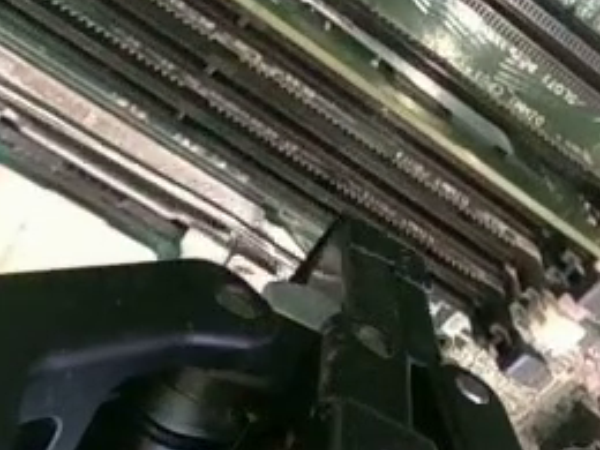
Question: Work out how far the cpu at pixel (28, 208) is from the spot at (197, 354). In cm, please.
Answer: Approx. 8.2 centimetres.

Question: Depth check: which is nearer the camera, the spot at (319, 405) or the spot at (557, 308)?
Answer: The spot at (319, 405).

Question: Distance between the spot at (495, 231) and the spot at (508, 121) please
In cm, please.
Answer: Approx. 2.2 centimetres.

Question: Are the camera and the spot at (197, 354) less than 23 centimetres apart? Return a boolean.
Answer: True

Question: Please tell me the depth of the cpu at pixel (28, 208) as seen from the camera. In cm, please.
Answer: Approx. 17.5 centimetres.

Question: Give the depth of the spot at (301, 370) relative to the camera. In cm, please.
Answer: Approx. 11.9 centimetres.

